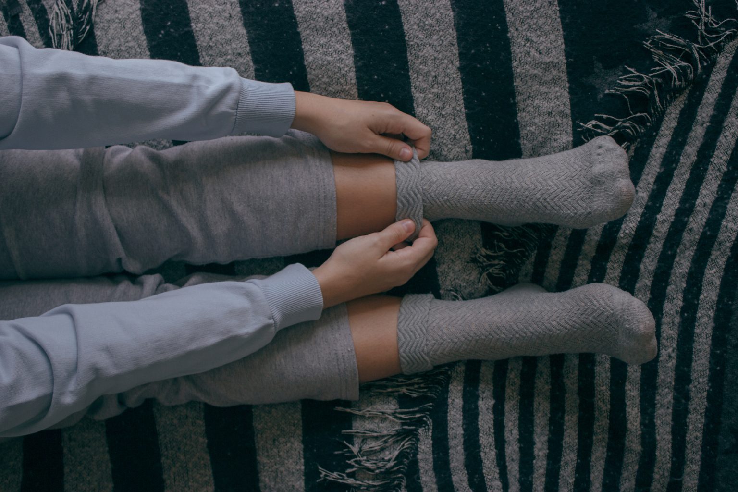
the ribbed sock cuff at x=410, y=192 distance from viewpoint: 78.9 cm
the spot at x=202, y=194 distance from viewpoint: 76.1 cm
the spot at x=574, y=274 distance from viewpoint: 83.6 cm
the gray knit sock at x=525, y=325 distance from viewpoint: 79.9 cm
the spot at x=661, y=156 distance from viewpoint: 81.2 cm
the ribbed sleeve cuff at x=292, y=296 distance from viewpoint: 75.8 cm
